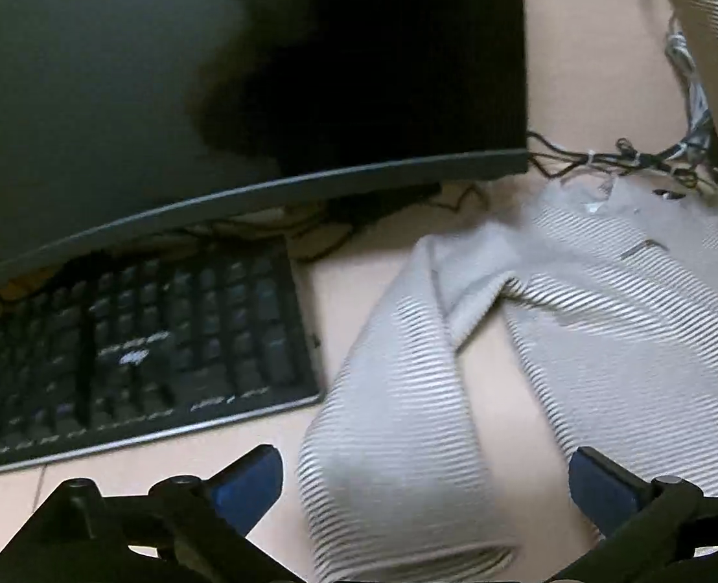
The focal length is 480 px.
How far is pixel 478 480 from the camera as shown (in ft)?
0.733

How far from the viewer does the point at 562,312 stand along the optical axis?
0.306 metres

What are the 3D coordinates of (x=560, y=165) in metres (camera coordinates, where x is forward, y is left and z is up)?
(0.521, -0.231, 0.152)

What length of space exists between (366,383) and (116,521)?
0.218 m

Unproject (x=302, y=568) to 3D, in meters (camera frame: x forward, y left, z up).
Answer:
(0.196, 0.030, -0.125)

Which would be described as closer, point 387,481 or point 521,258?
point 387,481

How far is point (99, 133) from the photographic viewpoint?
10.94 inches

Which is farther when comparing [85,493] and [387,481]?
[387,481]

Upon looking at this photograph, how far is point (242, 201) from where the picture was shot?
0.306 meters

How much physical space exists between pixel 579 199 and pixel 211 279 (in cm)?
37.2

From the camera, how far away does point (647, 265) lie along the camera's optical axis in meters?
0.349

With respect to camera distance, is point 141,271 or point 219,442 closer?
point 219,442

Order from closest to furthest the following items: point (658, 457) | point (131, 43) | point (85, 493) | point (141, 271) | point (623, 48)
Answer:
point (85, 493), point (658, 457), point (131, 43), point (141, 271), point (623, 48)

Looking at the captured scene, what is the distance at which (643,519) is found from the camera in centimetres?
7.0

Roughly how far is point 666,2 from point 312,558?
682 mm

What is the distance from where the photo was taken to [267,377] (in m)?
0.272

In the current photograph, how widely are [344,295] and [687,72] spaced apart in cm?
53.7

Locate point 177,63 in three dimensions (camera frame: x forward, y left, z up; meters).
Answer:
(0.267, 0.118, 0.144)

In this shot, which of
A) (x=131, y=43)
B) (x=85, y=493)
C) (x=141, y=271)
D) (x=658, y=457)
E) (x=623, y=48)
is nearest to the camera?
(x=85, y=493)

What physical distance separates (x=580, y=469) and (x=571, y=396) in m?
0.154

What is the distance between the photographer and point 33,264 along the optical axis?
30.9 centimetres

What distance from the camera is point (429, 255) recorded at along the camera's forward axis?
15.71 inches

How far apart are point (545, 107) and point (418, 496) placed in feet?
1.550
